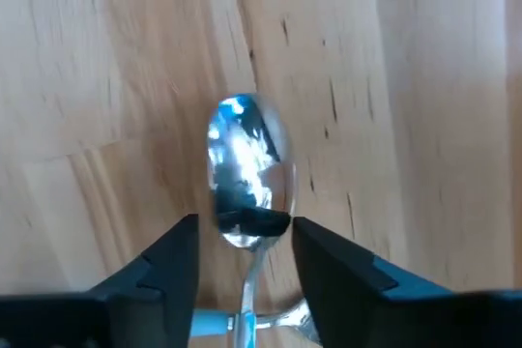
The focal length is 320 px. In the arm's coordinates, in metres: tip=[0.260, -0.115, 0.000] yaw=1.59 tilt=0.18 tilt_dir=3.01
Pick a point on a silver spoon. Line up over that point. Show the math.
Silver spoon: pixel (251, 168)
Going straight down, the gripper lands at: (255, 227)
Offset right in the picture ~ -0.003 m
Offset up in the picture ~ 0.023 m
Picture right, in the arm's axes = (cos(yaw), sin(yaw)) = (cos(1.59), sin(1.59)) = (-0.019, 1.000)
Picture up, in the arm's axes = (-sin(yaw), cos(yaw)) = (-1.000, -0.019)
Move = offset right * picture right + offset up * picture up = -0.003 * (-0.019, 1.000) + 0.023 * (-1.000, -0.019) = (-0.023, -0.003) m
New position = tip + move = (0.260, -0.115) + (-0.023, -0.003) = (0.237, -0.118) m
Distance to move = sqrt((-0.023)**2 + (-0.003)**2) = 0.023 m
Already lined up (within 0.02 m)? 0.023 >= 0.02, so no
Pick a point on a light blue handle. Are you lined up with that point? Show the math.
Light blue handle: pixel (211, 320)
Going straight down, the gripper lands at: (255, 227)
Offset right in the picture ~ -0.016 m
Offset up in the picture ~ -0.040 m
Picture right, in the arm's axes = (cos(yaw), sin(yaw)) = (cos(1.59), sin(1.59)) = (-0.019, 1.000)
Picture up, in the arm's axes = (-sin(yaw), cos(yaw)) = (-1.000, -0.019)
Move = offset right * picture right + offset up * picture up = -0.016 * (-0.019, 1.000) + (-0.040) * (-1.000, -0.019) = (0.040, -0.015) m
New position = tip + move = (0.260, -0.115) + (0.040, -0.015) = (0.300, -0.130) m
Distance to move = sqrt(0.040**2 + (-0.015)**2) = 0.043 m
Lined up (within 0.02 m)? 0.043 >= 0.02, so no
